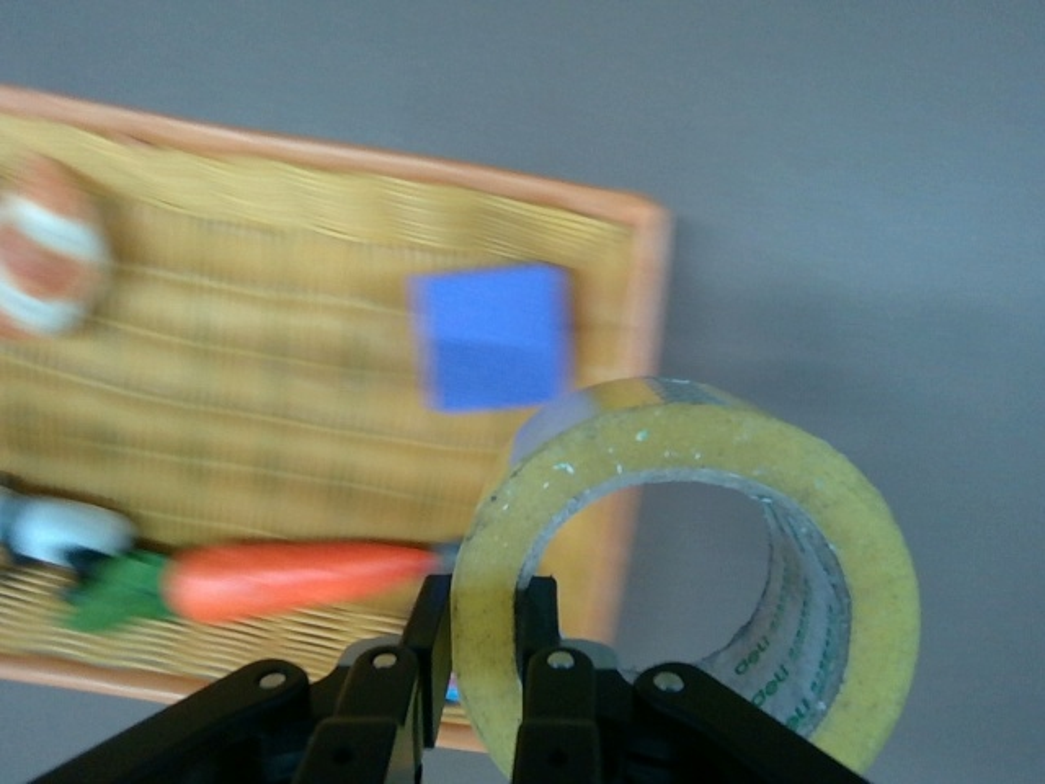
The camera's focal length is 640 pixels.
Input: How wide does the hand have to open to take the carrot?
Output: around 1.4 in
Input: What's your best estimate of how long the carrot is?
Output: around 6.0 in
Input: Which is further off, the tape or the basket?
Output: the basket
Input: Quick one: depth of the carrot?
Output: around 13.4 in
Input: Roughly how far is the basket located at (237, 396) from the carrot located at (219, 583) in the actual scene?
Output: around 4.0 in
